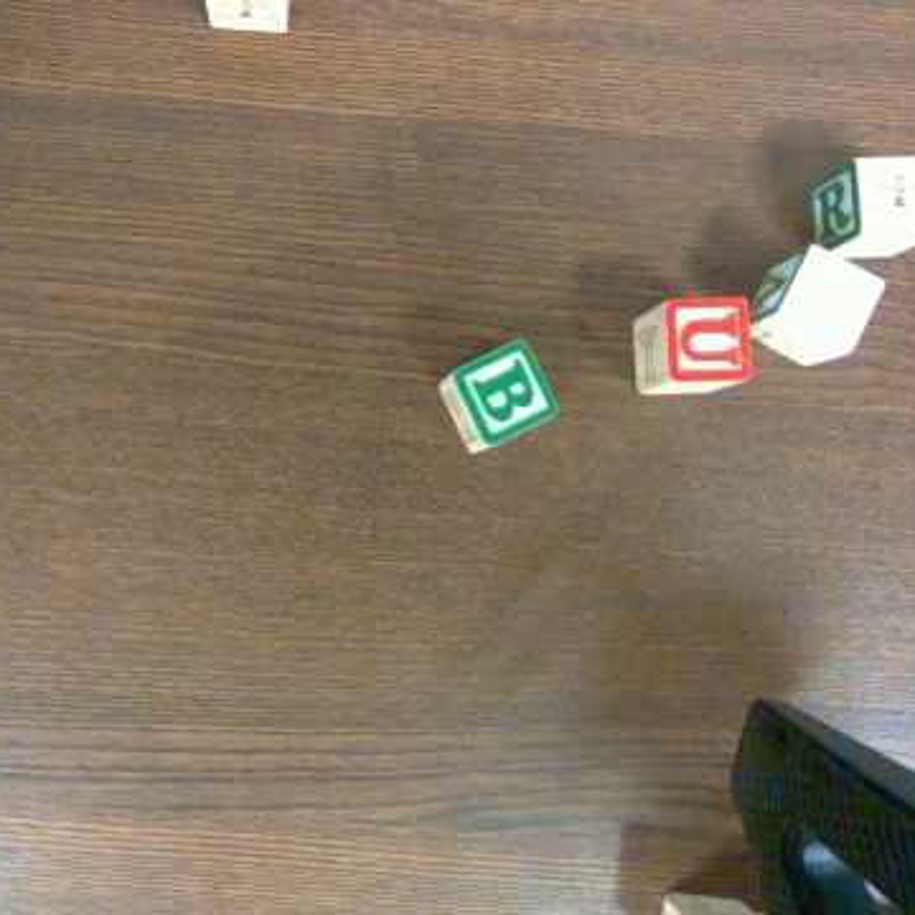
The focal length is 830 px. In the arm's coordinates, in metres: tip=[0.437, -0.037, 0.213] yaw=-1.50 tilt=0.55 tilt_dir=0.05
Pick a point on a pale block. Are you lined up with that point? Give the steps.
Pale block: at (880, 199)
Spot straight below the gripper: (327, 603)
Offset right in the image ≈ 0.201 m
Offset up in the image ≈ 0.149 m
Image right, in the arm's axes = (cos(yaw), sin(yaw)) = (cos(-1.50), sin(-1.50)) = (0.071, -0.997)
Image up, in the arm's axes = (-sin(yaw), cos(yaw)) = (0.997, 0.071)
Move = offset right × image right + offset up × image up = 0.201 × (0.071, -0.997) + 0.149 × (0.997, 0.071) = (0.163, -0.190) m
Goal = tip + move = (0.437, -0.037) + (0.163, -0.190) = (0.600, -0.227) m
Length of the move = √(0.163² + (-0.190)²) = 0.250 m
Lined up (within 0.02 m)? 0.250 ≥ 0.02, so no
